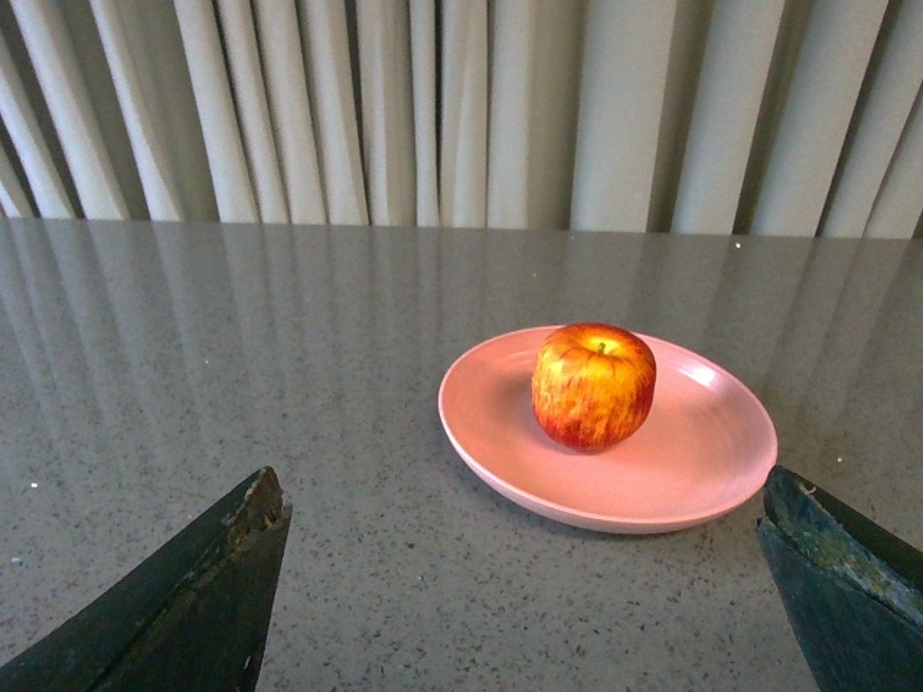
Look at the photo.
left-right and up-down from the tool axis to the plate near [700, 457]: right 13 cm, down 15 cm
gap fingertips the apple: 21 cm
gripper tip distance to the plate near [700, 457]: 27 cm
